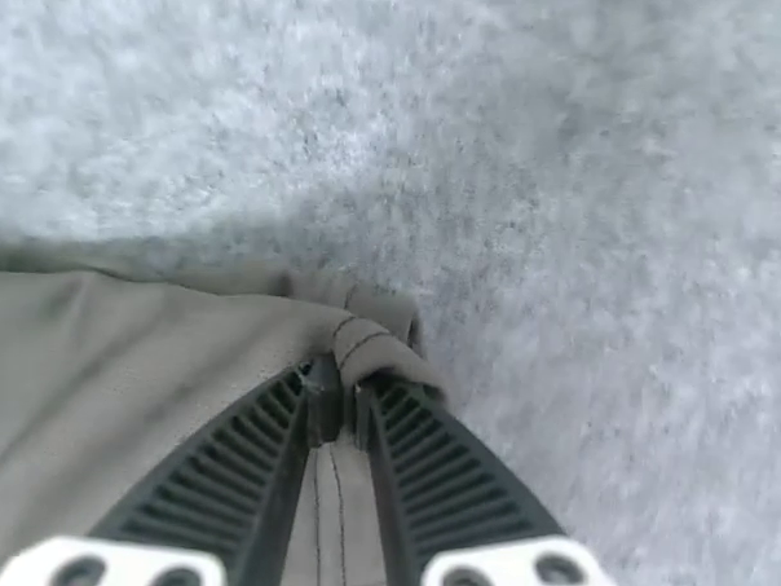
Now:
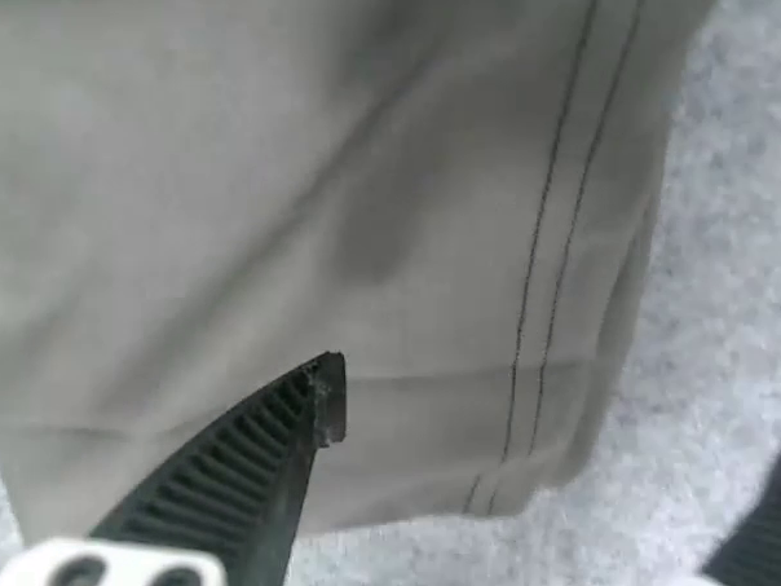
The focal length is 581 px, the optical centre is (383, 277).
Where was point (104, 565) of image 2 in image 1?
on the gripper
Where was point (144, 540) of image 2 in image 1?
on the gripper
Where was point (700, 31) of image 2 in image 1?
[484, 337]
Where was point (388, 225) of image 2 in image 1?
hidden
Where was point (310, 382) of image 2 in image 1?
on the gripper
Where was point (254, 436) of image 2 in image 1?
on the gripper
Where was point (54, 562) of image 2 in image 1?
on the gripper
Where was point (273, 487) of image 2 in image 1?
on the gripper
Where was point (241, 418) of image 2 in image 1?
on the gripper
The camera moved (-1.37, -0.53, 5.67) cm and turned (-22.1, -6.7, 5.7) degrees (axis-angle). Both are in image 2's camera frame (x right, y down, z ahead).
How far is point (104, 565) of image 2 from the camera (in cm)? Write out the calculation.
Same point in image 1: it moves with the camera, so can't triangulate
Estimated depth ≈ 7.1 cm
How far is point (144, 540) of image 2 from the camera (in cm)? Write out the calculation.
Same point in image 1: it moves with the camera, so can't triangulate
Estimated depth ≈ 7.9 cm
